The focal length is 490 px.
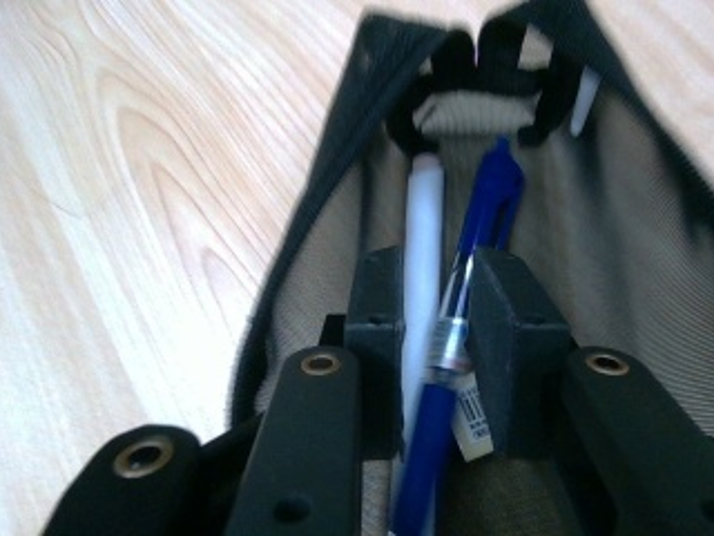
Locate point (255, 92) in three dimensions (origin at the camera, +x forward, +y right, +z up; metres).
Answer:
(0.214, -0.044, 0.076)

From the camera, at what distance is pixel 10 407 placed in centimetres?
18.6

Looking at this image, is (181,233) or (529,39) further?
(181,233)

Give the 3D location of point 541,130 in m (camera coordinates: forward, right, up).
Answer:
(0.171, 0.067, 0.050)

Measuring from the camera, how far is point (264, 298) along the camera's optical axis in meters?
0.091

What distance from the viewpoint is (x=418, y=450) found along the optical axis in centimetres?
12.2

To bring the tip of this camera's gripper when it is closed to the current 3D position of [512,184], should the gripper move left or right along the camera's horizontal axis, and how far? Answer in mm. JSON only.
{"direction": "right", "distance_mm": 38}

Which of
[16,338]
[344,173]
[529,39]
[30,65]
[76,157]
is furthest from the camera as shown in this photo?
[30,65]

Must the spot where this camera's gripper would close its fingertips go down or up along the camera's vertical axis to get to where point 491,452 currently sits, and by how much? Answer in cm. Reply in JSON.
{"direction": "down", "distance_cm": 4.9}

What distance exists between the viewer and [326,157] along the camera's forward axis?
109mm

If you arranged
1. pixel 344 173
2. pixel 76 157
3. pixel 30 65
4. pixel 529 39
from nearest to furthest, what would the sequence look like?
pixel 344 173, pixel 529 39, pixel 76 157, pixel 30 65

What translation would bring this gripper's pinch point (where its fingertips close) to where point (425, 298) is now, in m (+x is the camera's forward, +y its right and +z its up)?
(0.040, 0.006, -0.003)

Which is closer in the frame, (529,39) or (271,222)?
(529,39)

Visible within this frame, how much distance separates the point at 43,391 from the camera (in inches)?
7.30

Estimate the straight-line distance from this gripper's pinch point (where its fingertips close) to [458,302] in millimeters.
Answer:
39

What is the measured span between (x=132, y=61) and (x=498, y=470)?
0.779 feet

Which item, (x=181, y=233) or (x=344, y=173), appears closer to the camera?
(x=344, y=173)

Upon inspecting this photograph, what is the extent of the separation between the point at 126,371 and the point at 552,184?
0.168 meters

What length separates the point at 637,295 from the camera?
0.489 feet

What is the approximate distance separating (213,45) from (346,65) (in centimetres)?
12.7

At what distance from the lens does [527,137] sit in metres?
0.174

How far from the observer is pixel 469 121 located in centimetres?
18.0

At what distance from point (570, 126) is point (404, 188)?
0.061 m

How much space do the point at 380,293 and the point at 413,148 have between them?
4.09 inches

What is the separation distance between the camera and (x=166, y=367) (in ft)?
0.584

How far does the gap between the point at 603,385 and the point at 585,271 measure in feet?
0.341

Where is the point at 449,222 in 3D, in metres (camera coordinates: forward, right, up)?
(0.172, 0.033, 0.016)
